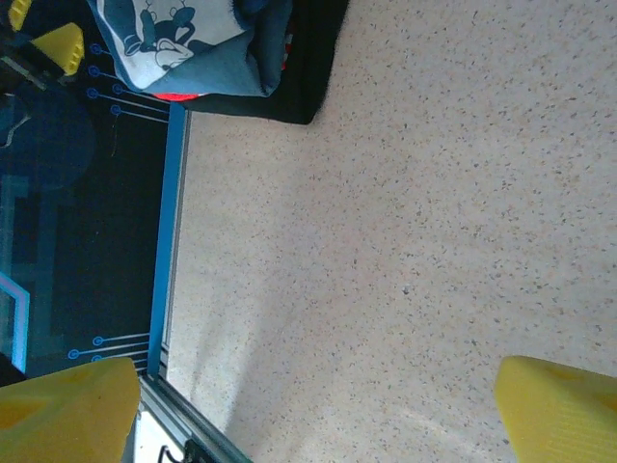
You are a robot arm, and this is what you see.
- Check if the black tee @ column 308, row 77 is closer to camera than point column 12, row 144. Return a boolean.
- True
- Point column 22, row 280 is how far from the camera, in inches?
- 24.1 in
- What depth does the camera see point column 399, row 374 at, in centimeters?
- 34.9 cm
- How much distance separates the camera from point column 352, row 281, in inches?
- 15.4 in
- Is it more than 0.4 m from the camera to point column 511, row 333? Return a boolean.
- False
